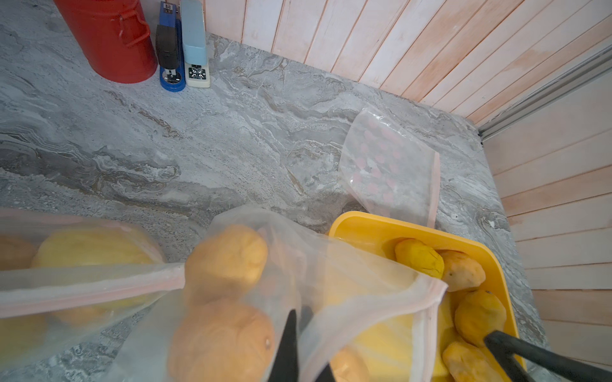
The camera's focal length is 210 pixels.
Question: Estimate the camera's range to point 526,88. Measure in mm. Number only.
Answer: 558

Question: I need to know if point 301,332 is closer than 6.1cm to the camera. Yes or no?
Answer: no

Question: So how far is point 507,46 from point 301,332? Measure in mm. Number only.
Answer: 689

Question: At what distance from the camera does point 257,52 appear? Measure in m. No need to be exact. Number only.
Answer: 0.44

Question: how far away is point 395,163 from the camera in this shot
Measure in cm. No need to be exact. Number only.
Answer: 47

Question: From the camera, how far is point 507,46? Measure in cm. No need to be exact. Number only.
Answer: 47

